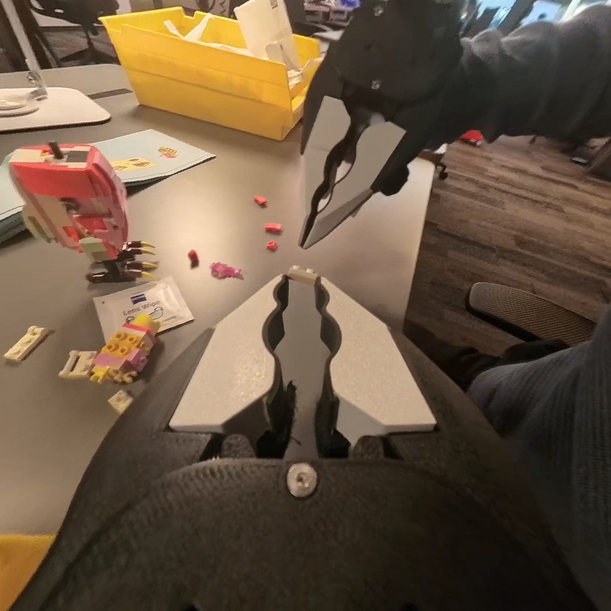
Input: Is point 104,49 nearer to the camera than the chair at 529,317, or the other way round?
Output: chair at 529,317
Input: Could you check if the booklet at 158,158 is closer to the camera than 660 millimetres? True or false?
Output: true
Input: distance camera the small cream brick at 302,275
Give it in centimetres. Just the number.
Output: 14.4
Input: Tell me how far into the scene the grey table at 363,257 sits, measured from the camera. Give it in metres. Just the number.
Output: 0.273
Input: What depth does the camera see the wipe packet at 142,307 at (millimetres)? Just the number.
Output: 191
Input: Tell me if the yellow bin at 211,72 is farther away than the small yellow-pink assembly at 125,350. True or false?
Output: true
